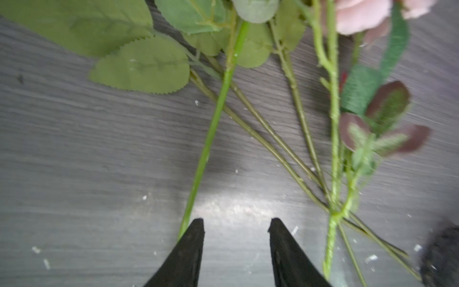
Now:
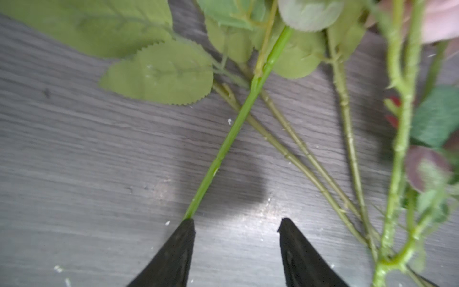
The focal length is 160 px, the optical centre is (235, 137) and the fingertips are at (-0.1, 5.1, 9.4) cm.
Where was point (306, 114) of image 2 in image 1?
[263, 95]
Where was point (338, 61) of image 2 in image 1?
[283, 52]
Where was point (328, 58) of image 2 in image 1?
[275, 49]
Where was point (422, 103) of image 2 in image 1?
[345, 80]
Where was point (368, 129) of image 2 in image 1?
[316, 108]
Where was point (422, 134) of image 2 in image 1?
[348, 104]
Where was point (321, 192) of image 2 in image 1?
[281, 162]
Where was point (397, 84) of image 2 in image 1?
[324, 63]
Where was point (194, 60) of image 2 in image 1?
[172, 54]
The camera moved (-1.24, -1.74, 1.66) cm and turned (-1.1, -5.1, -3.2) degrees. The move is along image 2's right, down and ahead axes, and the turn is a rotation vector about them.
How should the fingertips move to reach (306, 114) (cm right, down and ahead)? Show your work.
Same point in image 1: (263, 95)
Lens distortion: small
Without the rotation = (263, 95) rotated by (1.1, 5.1, 3.2) degrees = (281, 93)
Shift in x = 281 − 306 = -25 px
Pixels from centre = 281 − 235 = 46 px
Depth = (focal length × move right − pixels from centre × move ahead) ÷ shift = (160 × (-1.24) − 46 × 1.66) ÷ (-25) = (-198.4 − 76.36) ÷ (-25) = -274.76 ÷ (-25) = 11.0 cm
Right of the camera ≈ 4.9 cm
Down from the camera ≈ -1.4 cm
Offset = (right, down, depth) − fingertips = (4.9, -1.4, 11.0) − (-0.1, 5.1, 9.4) = (5.0, -6.5, 1.6) cm
If I closed now, would that point be between the fingertips? no
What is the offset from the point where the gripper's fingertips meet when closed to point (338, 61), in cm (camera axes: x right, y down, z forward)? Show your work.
Same point in image 1: (283, 52)
Lens distortion: small
Without the rotation = (283, 52) rotated by (1.1, 5.1, 3.2) degrees = (305, 48)
Shift in x = 305 − 338 = -33 px
Pixels from centre = 305 − 235 = 70 px
Depth = (focal length × move right − pixels from centre × move ahead) ÷ shift = (160 × (-1.24) − 70 × 1.66) ÷ (-33) = (-198.4 − 116.2) ÷ (-33) = -314.6 ÷ (-33) = 9.5 cm
Right of the camera ≈ 6.1 cm
Down from the camera ≈ -4.2 cm
Offset = (right, down, depth) − fingertips = (6.1, -4.2, 9.5) − (-0.1, 5.1, 9.4) = (6.2, -9.3, 0.1) cm
If I closed now, would that point be between the fingertips? no
